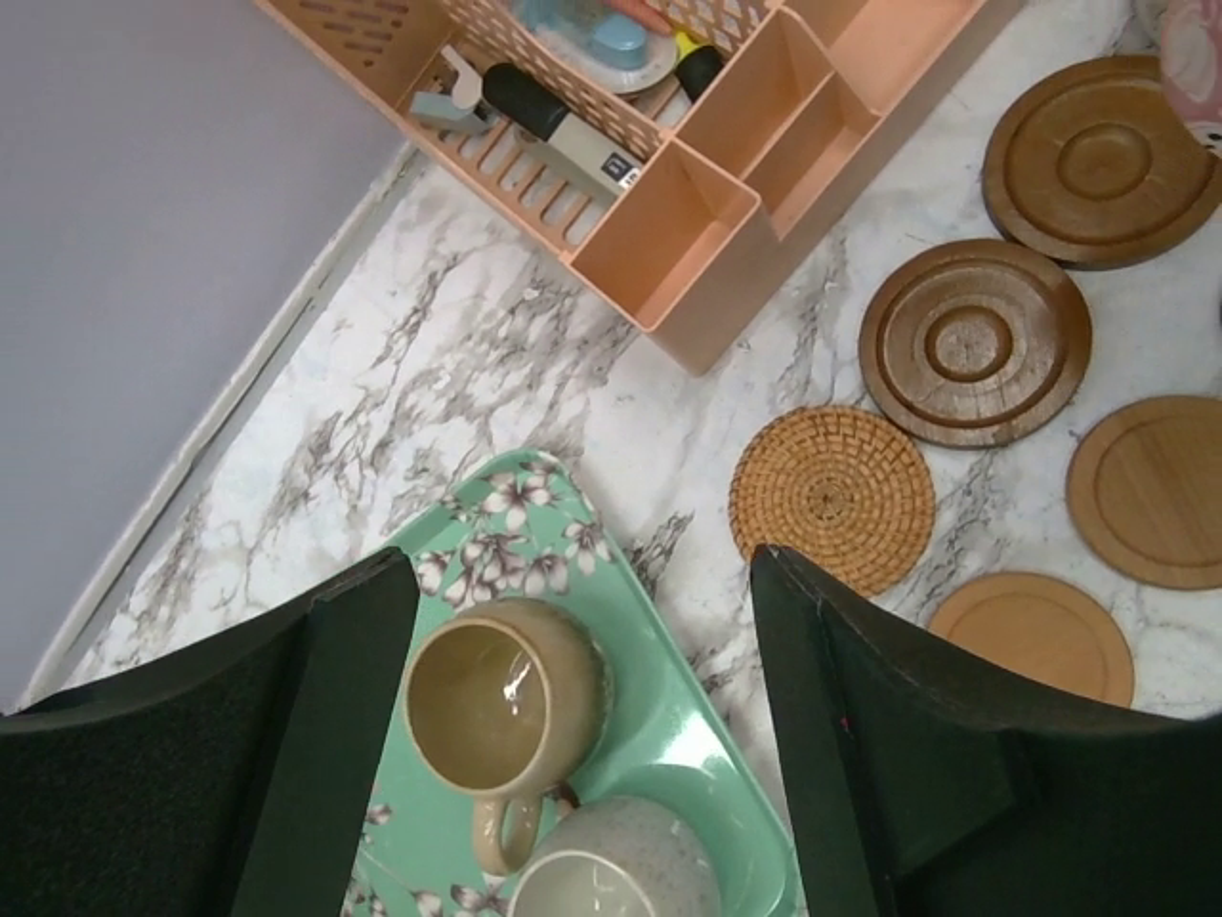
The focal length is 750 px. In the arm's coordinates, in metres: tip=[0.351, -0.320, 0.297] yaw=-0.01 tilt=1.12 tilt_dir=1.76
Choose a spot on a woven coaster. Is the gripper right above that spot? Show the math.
Woven coaster: pixel (833, 486)
Spot straight below the gripper: (797, 600)
Error right in the image ≈ 0.022 m
Error up in the image ≈ 0.059 m
Image right, in the arm's axes = (cos(yaw), sin(yaw)) = (cos(-0.01), sin(-0.01)) = (1.000, -0.010)
Image up, in the arm's axes = (-sin(yaw), cos(yaw)) = (0.010, 1.000)
Move = error right × image right + error up × image up = 0.022 × (1.000, -0.010) + 0.059 × (0.010, 1.000) = (0.023, 0.059) m
Goal = tip + move = (0.351, -0.320) + (0.023, 0.059) = (0.374, -0.261) m
Distance to move = √(0.023² + 0.059²) = 0.063 m
Lined up (within 0.02 m)? 0.063 ≥ 0.02, so no
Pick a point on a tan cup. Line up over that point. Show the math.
Tan cup: pixel (506, 696)
Spot straight below the gripper: (797, 600)
Error right in the image ≈ -0.168 m
Error up in the image ≈ -0.054 m
Image right, in the arm's axes = (cos(yaw), sin(yaw)) = (cos(-0.01), sin(-0.01)) = (1.000, -0.010)
Image up, in the arm's axes = (-sin(yaw), cos(yaw)) = (0.010, 1.000)
Move = error right × image right + error up × image up = -0.168 × (1.000, -0.010) + (-0.054) × (0.010, 1.000) = (-0.169, -0.052) m
Goal = tip + move = (0.351, -0.320) + (-0.169, -0.052) = (0.182, -0.372) m
Distance to move = √((-0.169)² + (-0.052)²) = 0.177 m
Lined up already (within 0.02 m)? 0.177 ≥ 0.02, so no
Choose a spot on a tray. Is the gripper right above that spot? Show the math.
Tray: pixel (516, 530)
Spot straight below the gripper: (797, 600)
Error right in the image ≈ -0.171 m
Error up in the image ≈ 0.045 m
Image right, in the arm's axes = (cos(yaw), sin(yaw)) = (cos(-0.01), sin(-0.01)) = (1.000, -0.010)
Image up, in the arm's axes = (-sin(yaw), cos(yaw)) = (0.010, 1.000)
Move = error right × image right + error up × image up = -0.171 × (1.000, -0.010) + 0.045 × (0.010, 1.000) = (-0.171, 0.047) m
Goal = tip + move = (0.351, -0.320) + (-0.171, 0.047) = (0.180, -0.273) m
Distance to move = √((-0.171)² + 0.047²) = 0.177 m
Lined up (within 0.02 m)? 0.177 ≥ 0.02, so no
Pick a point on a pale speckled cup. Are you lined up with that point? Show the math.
Pale speckled cup: pixel (621, 858)
Spot straight below the gripper: (797, 600)
Error right in the image ≈ -0.071 m
Error up in the image ≈ -0.115 m
Image right, in the arm's axes = (cos(yaw), sin(yaw)) = (cos(-0.01), sin(-0.01)) = (1.000, -0.010)
Image up, in the arm's axes = (-sin(yaw), cos(yaw)) = (0.010, 1.000)
Move = error right × image right + error up × image up = -0.071 × (1.000, -0.010) + (-0.115) × (0.010, 1.000) = (-0.072, -0.114) m
Goal = tip + move = (0.351, -0.320) + (-0.072, -0.114) = (0.279, -0.434) m
Distance to move = √((-0.072)² + (-0.114)²) = 0.135 m
Lined up (within 0.02 m)? 0.135 ≥ 0.02, so no
